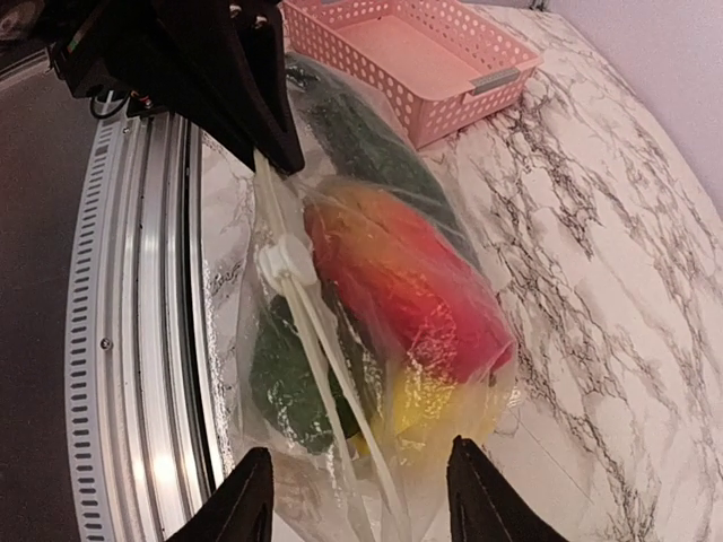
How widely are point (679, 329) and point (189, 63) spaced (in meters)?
0.490

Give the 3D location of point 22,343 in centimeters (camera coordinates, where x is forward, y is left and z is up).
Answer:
(29.2, 33.7, -7.7)

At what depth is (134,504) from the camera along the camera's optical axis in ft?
0.792

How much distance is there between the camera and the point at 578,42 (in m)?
0.578

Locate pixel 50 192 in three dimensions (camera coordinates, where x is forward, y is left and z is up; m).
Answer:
(0.375, 0.374, 0.094)

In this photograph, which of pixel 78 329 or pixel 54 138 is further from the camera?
pixel 54 138

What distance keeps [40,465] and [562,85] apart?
80.6 cm

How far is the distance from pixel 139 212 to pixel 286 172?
30.5 cm

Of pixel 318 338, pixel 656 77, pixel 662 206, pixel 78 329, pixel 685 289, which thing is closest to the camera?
pixel 318 338

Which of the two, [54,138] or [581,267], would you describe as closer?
[581,267]

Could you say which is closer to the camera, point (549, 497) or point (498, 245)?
point (549, 497)

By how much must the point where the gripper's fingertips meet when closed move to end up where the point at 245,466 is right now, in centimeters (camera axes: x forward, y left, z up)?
(-1.5, 2.5, 0.7)

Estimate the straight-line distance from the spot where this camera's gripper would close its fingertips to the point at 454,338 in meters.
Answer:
0.055

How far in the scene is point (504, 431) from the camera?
0.282m

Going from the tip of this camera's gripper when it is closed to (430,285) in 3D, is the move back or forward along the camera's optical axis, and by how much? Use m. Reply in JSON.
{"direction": "forward", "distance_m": 0.039}

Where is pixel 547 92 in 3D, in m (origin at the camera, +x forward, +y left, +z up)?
(0.483, -0.286, 0.259)

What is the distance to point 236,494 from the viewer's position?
0.069 meters

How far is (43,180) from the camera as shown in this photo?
0.384 meters

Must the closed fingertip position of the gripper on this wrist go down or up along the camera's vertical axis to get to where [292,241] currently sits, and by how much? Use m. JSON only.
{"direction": "up", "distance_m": 0.059}

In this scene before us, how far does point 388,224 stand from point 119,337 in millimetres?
284

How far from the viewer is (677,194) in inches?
16.29

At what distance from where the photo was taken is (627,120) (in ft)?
1.562

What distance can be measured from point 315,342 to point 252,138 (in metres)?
0.073

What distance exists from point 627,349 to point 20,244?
67.2 cm

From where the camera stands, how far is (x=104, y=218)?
35.9 centimetres

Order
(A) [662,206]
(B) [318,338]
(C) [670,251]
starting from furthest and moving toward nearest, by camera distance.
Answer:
1. (A) [662,206]
2. (C) [670,251]
3. (B) [318,338]

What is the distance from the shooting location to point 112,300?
0.319m
